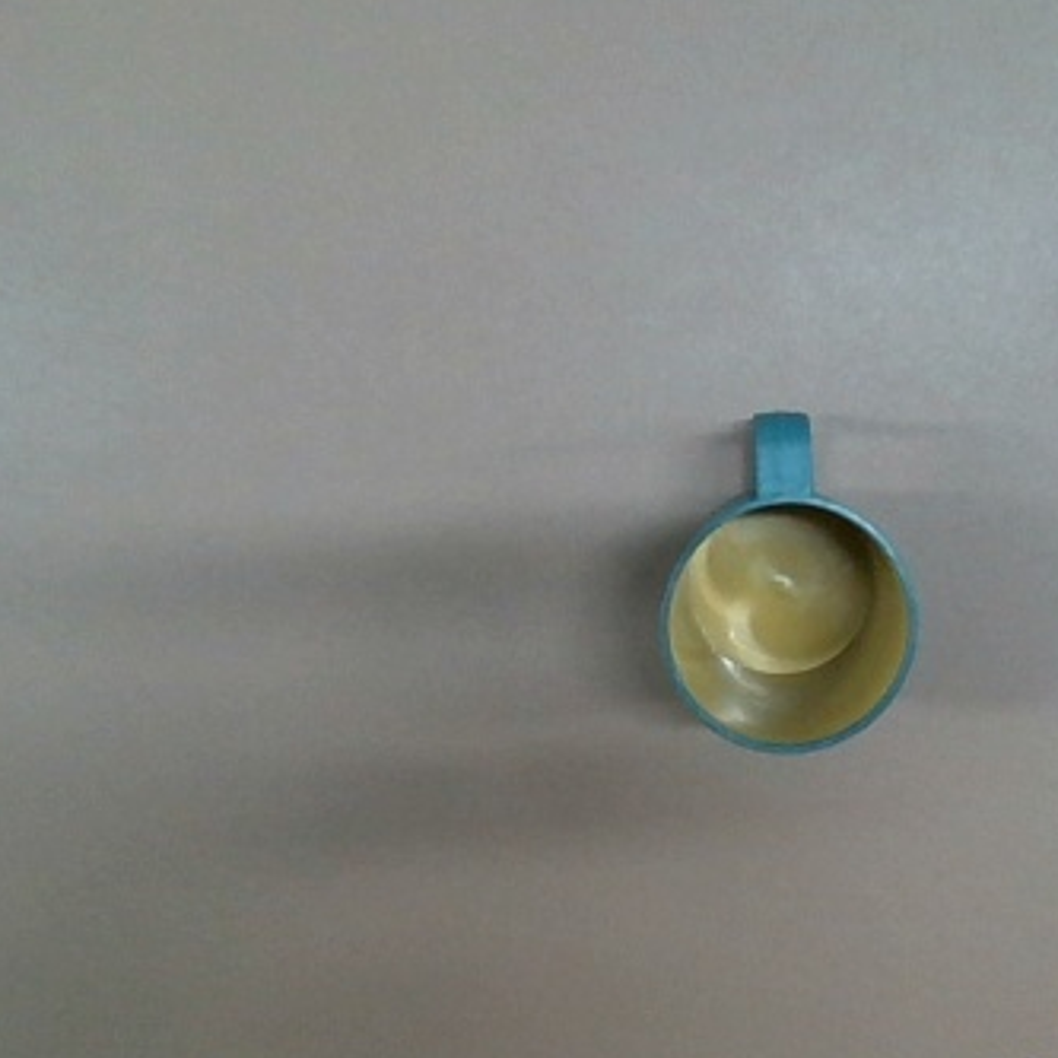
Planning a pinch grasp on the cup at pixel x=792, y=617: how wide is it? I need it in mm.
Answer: My estimate is 92 millimetres.
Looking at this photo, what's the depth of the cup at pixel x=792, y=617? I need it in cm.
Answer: I'd say 47.2 centimetres.
